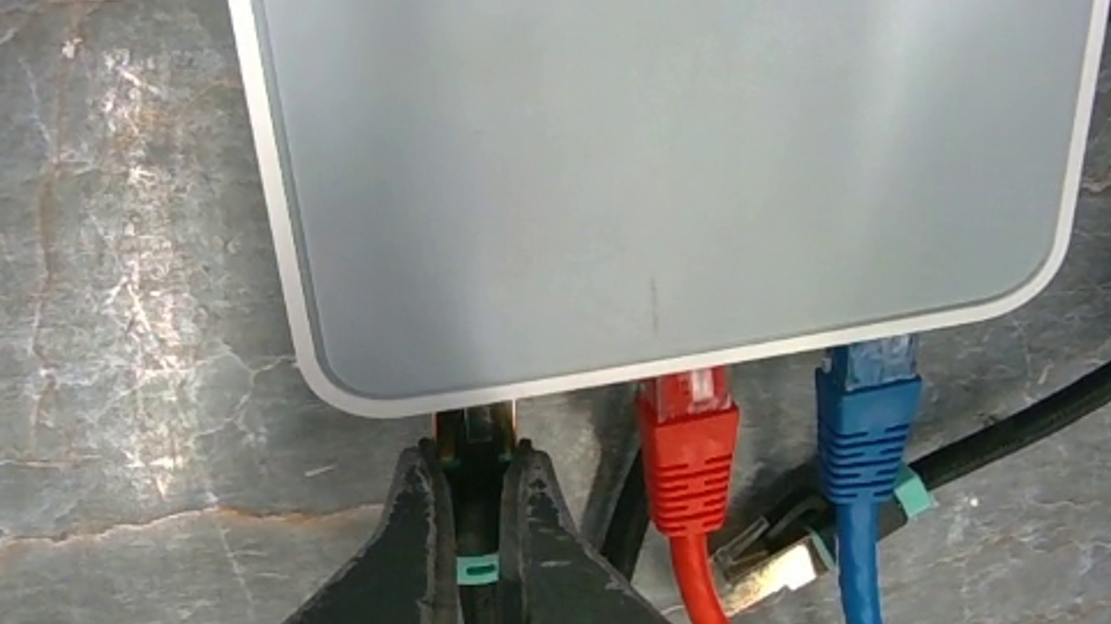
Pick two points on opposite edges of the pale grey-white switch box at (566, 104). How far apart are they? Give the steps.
Physical span ≈ 10.0 cm
Edge pixels: (250, 104), (1089, 104)
Span in pixels = 1089 - 250 = 839 px
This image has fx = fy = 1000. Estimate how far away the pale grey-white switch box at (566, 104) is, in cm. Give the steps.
Distance from the camera = focal length · physical span / span in pixels = 1000 · 10.0 / 839 = 11.9 cm
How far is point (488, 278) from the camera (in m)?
0.121
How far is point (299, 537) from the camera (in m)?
0.176
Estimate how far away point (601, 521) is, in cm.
18.4
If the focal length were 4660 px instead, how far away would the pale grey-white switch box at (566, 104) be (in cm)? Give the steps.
Distance from the camera = focal length · physical span / span in pixels = 4660 · 10.0 / 839 = 55.5 cm
